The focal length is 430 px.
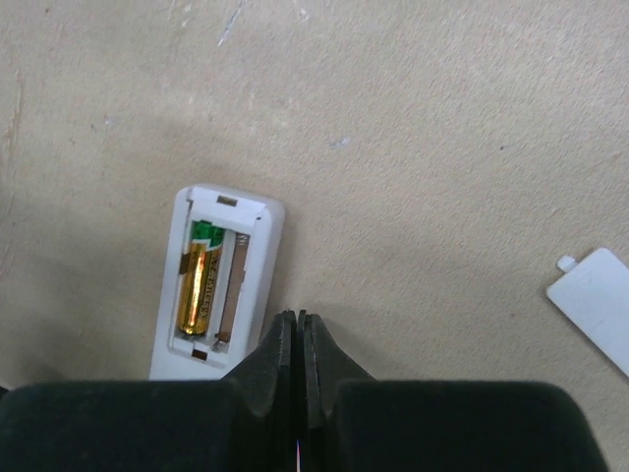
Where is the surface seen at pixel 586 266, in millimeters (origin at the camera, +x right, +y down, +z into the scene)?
(90, 10, 142)

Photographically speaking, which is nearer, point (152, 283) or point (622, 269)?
point (622, 269)

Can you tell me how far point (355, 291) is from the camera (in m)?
0.16

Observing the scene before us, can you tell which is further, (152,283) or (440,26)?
(152,283)

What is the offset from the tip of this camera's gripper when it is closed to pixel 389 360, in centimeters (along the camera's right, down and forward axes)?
(3.4, 1.9, 1.5)

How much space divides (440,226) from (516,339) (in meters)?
0.05

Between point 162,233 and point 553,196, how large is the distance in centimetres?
14.3

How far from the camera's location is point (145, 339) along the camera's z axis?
0.590 ft

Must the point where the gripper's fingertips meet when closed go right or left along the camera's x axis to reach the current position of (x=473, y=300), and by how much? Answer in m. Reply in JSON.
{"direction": "right", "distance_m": 0.062}

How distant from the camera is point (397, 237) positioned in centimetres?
15.4

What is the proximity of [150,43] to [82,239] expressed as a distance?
3.31 inches

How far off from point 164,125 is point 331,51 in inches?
2.68

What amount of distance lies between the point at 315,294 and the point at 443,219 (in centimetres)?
5.4

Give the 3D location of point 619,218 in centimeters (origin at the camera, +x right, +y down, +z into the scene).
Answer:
(10.0, -0.6, 14.1)

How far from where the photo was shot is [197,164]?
162 millimetres

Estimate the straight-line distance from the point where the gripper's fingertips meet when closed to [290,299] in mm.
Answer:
18

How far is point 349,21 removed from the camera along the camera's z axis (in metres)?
0.14

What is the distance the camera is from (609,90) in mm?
135

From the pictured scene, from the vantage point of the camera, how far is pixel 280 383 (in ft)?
0.27

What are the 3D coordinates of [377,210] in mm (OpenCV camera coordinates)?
(22, -9, 153)

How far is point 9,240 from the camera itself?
0.600 ft

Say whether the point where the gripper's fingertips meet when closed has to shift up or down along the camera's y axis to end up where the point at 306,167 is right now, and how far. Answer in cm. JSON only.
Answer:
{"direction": "up", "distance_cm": 5.3}

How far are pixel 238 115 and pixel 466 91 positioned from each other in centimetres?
7.9

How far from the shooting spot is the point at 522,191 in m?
0.14
